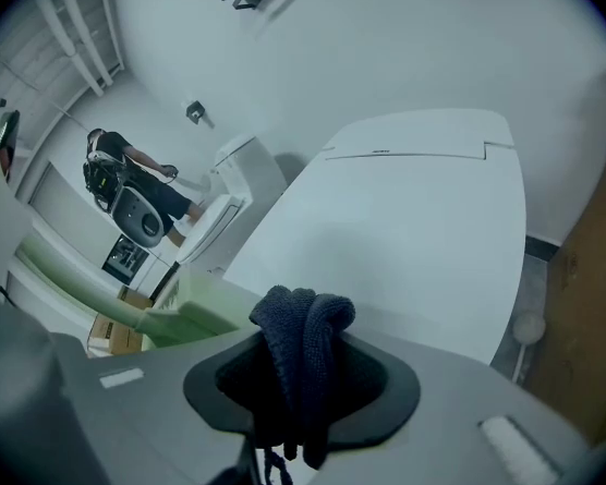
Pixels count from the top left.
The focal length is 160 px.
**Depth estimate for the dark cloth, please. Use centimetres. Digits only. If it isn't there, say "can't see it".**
7.8

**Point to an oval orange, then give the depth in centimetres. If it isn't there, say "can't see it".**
can't see it

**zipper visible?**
Nope

